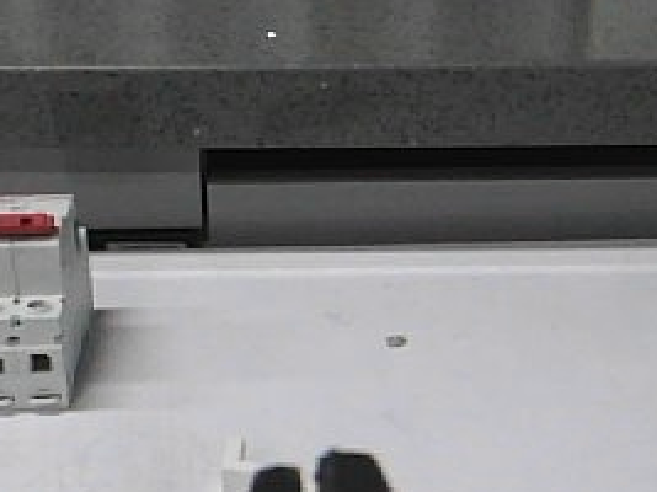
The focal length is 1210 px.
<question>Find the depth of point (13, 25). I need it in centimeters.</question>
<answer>58.9</answer>
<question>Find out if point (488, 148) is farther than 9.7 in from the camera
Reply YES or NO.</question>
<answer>YES.</answer>
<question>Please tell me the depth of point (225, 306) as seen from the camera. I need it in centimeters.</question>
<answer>54.5</answer>
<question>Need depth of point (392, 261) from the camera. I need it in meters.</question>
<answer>0.583</answer>
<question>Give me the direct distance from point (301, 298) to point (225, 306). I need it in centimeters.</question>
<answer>3.5</answer>
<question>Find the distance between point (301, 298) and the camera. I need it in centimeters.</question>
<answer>55.0</answer>
